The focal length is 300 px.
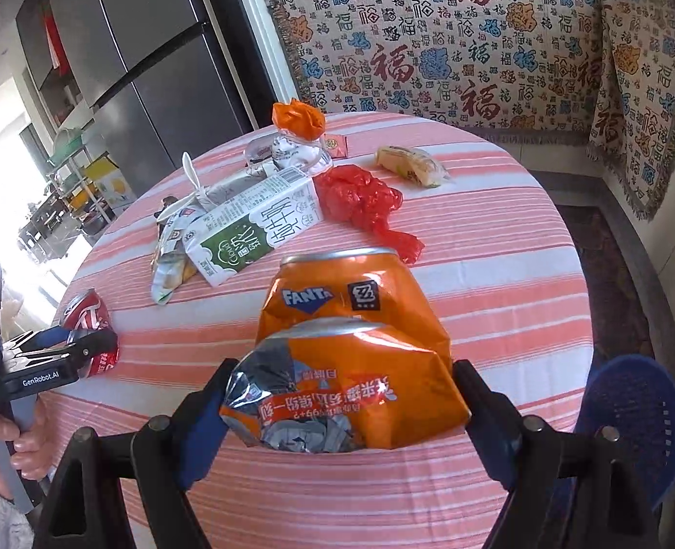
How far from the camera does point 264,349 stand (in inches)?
3.47

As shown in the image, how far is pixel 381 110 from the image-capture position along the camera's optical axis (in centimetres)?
82.1

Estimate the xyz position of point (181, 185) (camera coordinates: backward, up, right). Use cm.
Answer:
(-45.6, 15.6, -27.3)

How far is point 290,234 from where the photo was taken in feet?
0.86

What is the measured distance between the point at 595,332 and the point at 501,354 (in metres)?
0.66

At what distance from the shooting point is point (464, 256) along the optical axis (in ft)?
0.69

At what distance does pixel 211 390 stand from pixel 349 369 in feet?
0.15

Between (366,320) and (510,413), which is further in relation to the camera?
(366,320)

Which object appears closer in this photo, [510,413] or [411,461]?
[510,413]

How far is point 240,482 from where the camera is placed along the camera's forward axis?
137mm

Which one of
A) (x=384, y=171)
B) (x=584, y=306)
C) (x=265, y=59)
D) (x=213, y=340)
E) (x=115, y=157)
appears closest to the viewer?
(x=584, y=306)

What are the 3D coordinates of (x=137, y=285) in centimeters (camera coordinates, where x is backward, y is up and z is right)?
(-29.2, -1.2, -23.2)

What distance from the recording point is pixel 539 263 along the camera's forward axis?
0.19 m

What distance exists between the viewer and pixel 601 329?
0.52 meters

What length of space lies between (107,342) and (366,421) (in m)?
0.23

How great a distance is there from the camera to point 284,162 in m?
0.26

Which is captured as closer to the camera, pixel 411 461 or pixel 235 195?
pixel 411 461

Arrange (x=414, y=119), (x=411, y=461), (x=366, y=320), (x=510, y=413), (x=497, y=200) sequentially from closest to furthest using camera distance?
(x=510, y=413)
(x=366, y=320)
(x=411, y=461)
(x=497, y=200)
(x=414, y=119)

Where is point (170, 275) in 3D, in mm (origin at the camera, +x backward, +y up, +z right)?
(-247, -1, -154)

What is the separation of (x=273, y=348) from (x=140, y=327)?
0.775ft

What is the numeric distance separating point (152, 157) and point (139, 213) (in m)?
0.93

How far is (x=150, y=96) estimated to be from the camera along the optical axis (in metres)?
0.85

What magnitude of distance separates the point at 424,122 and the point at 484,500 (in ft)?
1.48
